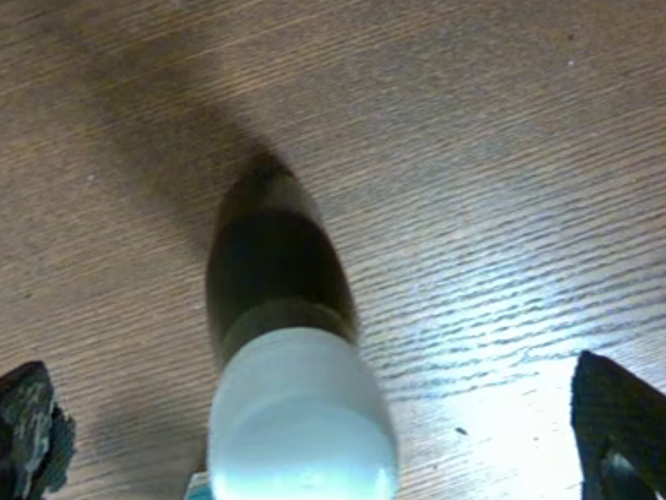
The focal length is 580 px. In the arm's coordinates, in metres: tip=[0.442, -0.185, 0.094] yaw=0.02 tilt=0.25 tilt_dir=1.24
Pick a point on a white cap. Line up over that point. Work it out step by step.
White cap: pixel (302, 433)
Spot straight below the gripper: (290, 396)
Gap right in the picture ≈ 0.001 m
Gap up in the picture ≈ 0.001 m
Picture right, in the arm's axes = (cos(yaw), sin(yaw)) = (cos(0.02), sin(0.02)) = (1.000, 0.020)
Picture up, in the arm's axes = (-sin(yaw), cos(yaw)) = (-0.020, 1.000)
Move = gap right × picture right + gap up × picture up = 0.001 × (1.000, 0.020) + 0.001 × (-0.020, 1.000) = (0.001, 0.001) m
Goal = tip + move = (0.442, -0.185) + (0.001, 0.001) = (0.443, -0.184) m
Distance to move = √(0.001² + 0.001²) = 0.001 m
Already lined up (within 0.02 m)? 0.001 < 0.02, so yes
